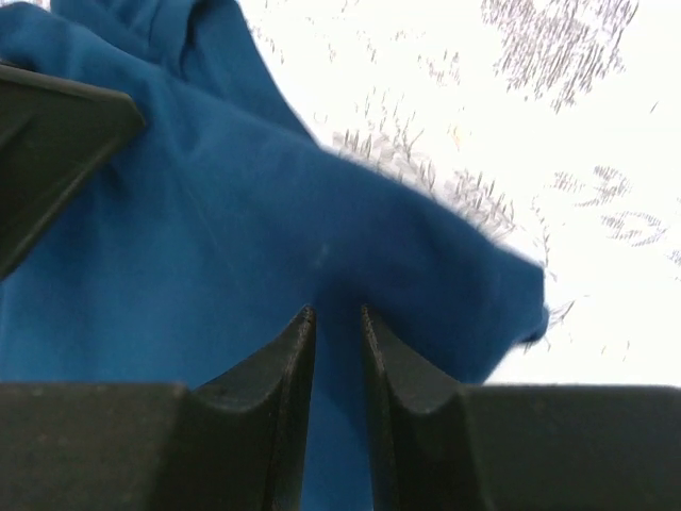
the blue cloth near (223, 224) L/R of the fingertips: Left
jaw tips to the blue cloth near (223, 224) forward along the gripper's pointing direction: 38 millimeters
